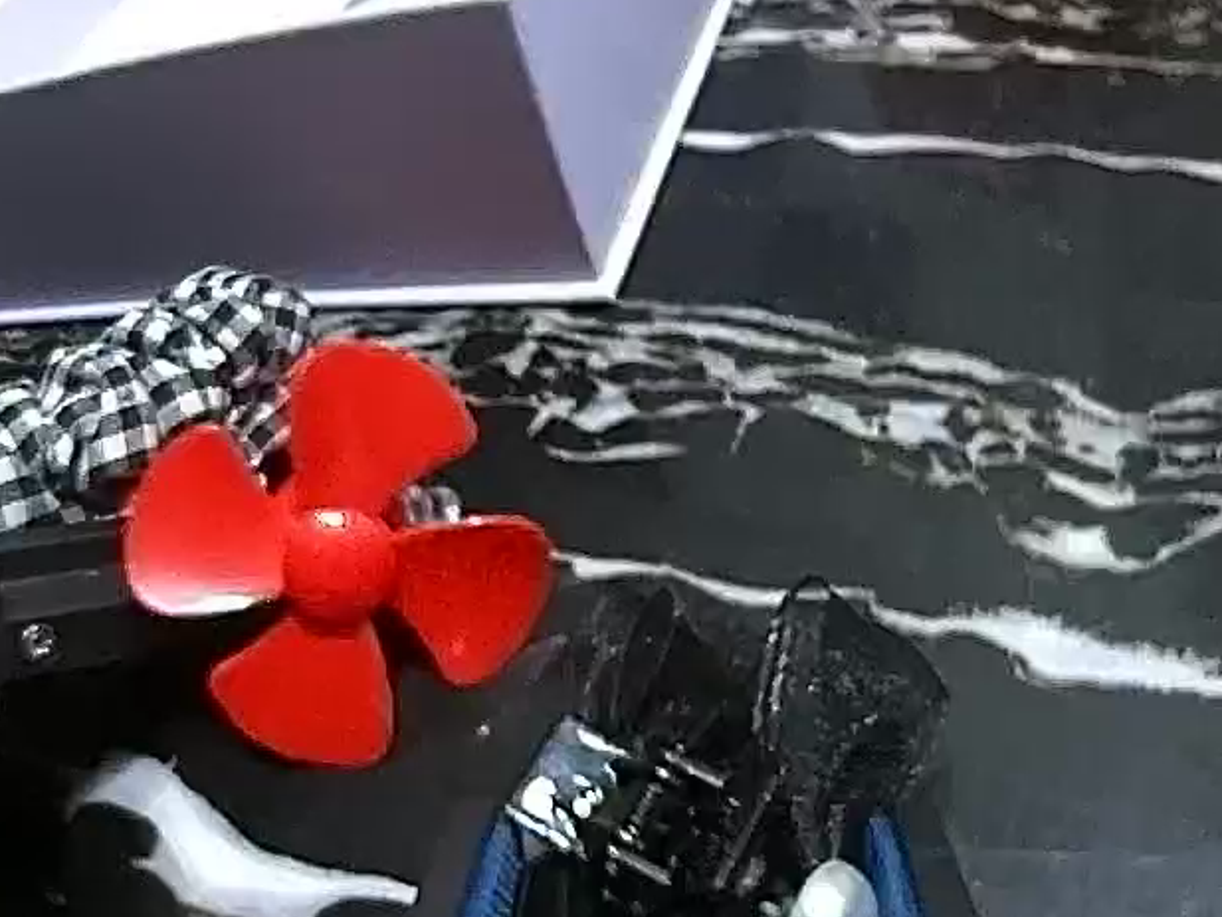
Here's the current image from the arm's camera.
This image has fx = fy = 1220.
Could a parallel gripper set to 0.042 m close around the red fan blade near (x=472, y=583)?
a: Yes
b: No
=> a
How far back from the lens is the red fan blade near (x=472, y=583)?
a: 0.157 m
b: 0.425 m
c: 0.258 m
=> a
